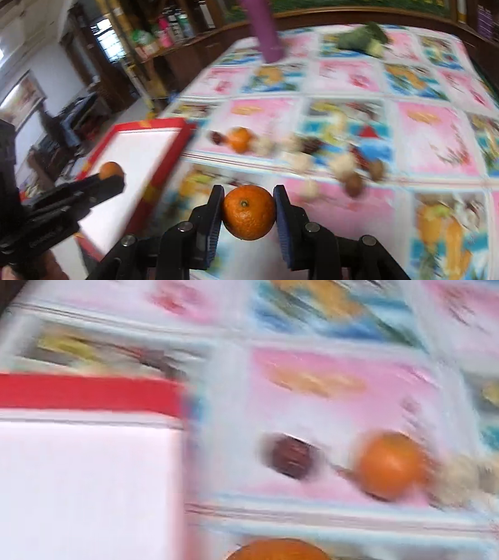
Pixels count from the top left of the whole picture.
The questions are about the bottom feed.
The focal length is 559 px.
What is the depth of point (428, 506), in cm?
28.2
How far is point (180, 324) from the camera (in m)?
0.374
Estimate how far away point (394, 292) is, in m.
0.452
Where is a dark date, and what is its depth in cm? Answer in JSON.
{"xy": [287, 455], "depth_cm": 28.1}
